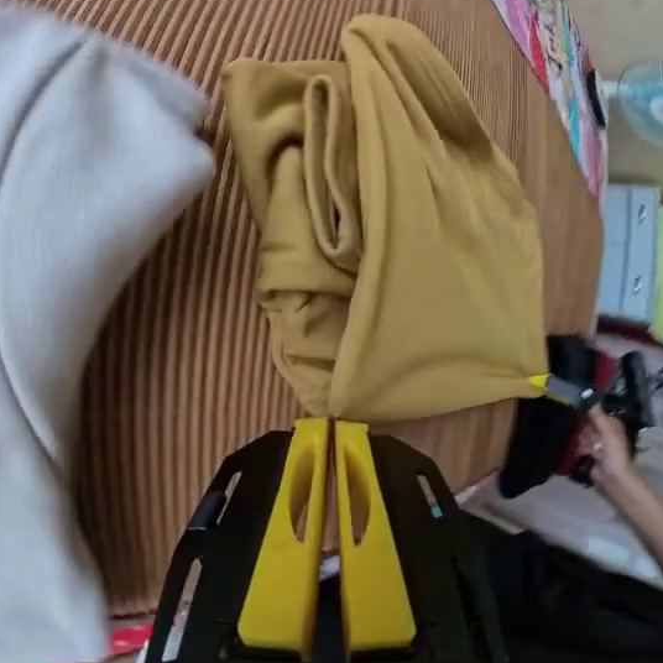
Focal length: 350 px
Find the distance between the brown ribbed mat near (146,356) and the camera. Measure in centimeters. Approximately 14.6 cm.
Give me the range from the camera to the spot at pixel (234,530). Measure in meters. Approximately 0.072 m.
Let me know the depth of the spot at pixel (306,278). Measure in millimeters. Approximately 192 mm.
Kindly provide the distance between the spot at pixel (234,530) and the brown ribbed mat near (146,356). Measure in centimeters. Approximately 10.3 cm.
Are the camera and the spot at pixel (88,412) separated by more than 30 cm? No.
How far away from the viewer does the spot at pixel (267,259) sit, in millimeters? Approximately 181 mm.
